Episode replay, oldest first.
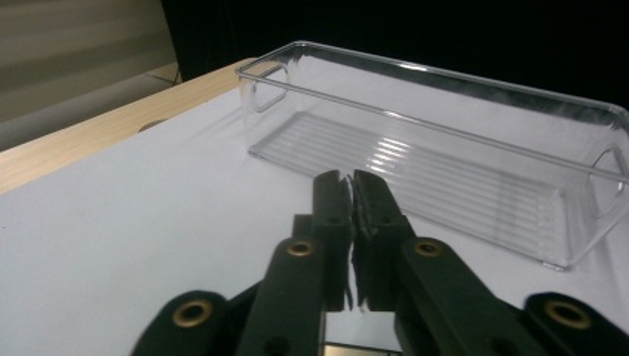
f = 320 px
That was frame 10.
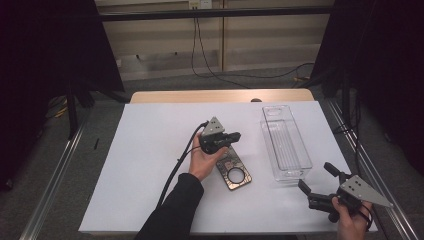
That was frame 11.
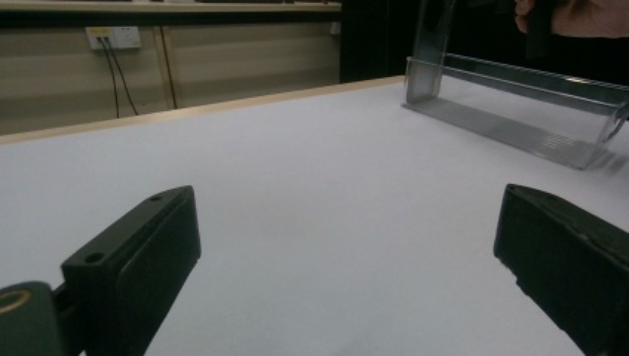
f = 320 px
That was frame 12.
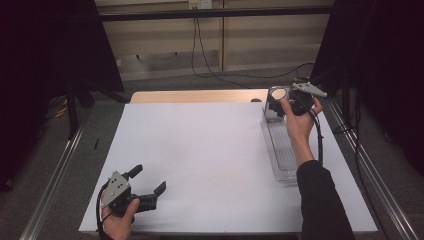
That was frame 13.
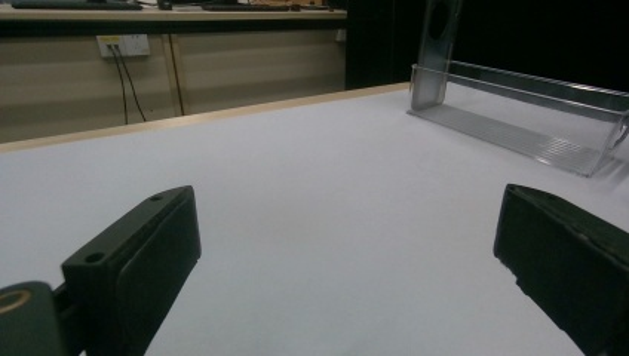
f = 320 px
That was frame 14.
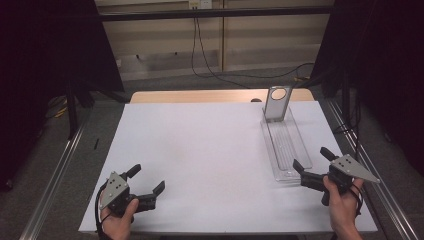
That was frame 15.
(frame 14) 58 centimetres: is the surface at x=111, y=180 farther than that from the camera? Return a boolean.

False

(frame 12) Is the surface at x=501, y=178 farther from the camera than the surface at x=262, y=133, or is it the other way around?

The surface at x=262, y=133.

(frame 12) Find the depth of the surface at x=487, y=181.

32.0 centimetres.

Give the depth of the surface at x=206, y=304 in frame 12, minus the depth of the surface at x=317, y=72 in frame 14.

-167.6 centimetres.

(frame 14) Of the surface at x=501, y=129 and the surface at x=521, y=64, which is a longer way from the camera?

The surface at x=521, y=64.

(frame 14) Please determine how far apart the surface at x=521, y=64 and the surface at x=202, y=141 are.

102.6 centimetres.

